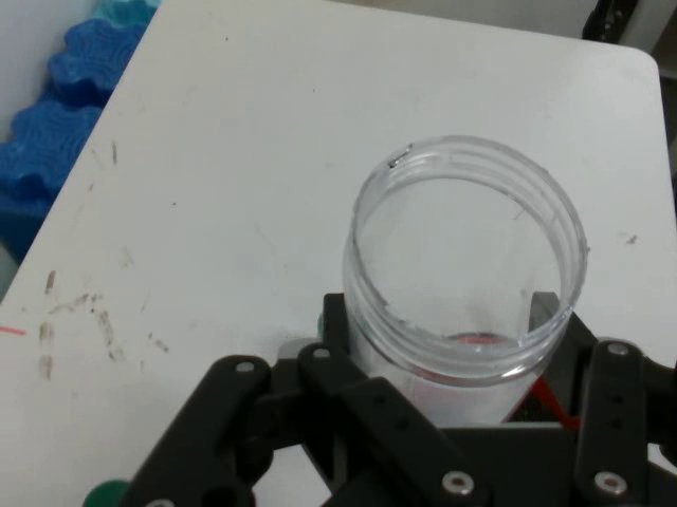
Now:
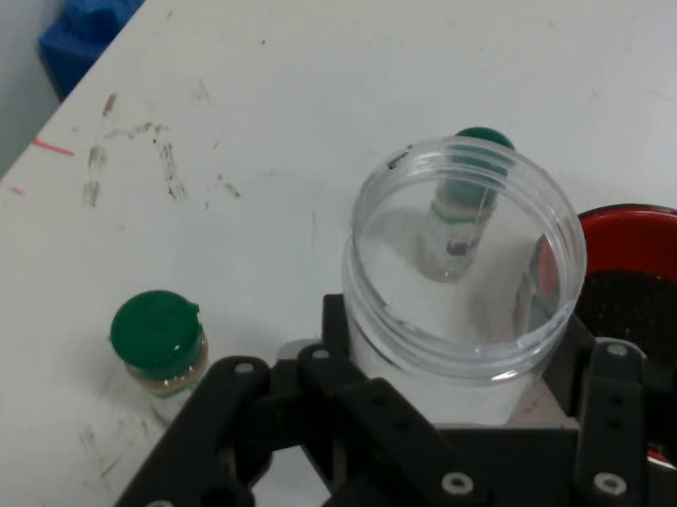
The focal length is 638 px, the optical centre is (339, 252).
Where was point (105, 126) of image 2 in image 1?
[48, 303]
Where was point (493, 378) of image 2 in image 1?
moved
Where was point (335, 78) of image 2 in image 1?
[238, 230]
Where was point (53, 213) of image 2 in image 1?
[16, 390]
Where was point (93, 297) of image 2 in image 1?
[58, 460]
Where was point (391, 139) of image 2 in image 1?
[288, 280]
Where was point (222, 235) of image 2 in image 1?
[157, 388]
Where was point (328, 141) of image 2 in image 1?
[237, 289]
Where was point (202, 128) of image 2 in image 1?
[131, 292]
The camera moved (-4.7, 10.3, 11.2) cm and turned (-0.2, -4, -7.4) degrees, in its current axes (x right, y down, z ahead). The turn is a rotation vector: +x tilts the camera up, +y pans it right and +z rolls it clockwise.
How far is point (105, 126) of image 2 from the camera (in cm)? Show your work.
In image 1: (48, 303)
Lens distortion: small
Without the rotation = (48, 303) rotated by (0.2, 4, 7.4) degrees = (96, 265)
Shift in y = 265 − 126 = 139 px
Pixels from centre = 265 − 252 = 13 px
Depth = (focal length × move down − pixels from centre × move ahead) / shift = (638 × 10.3 − 13 × 11.2) / 139 = (6571.4 − 145.6) / 139 = 6425.8 / 139 = 46.2 cm
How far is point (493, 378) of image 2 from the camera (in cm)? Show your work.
In image 1: it moved, so can't triangulate
Estimated depth ≈ 16.1 cm
